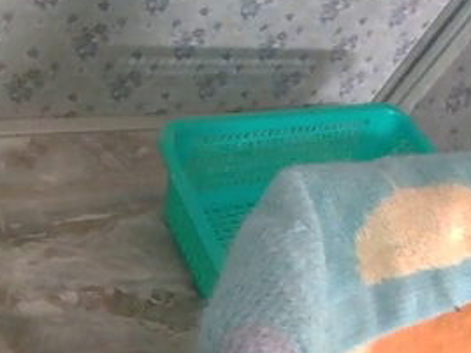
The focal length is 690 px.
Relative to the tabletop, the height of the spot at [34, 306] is 0 centimeters.
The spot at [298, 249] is 46 centimeters above the tabletop.
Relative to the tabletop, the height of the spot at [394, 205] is 46 centimeters.
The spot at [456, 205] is 46 centimeters above the tabletop.
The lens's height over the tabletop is 56 centimeters.
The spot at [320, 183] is 45 centimeters above the tabletop.
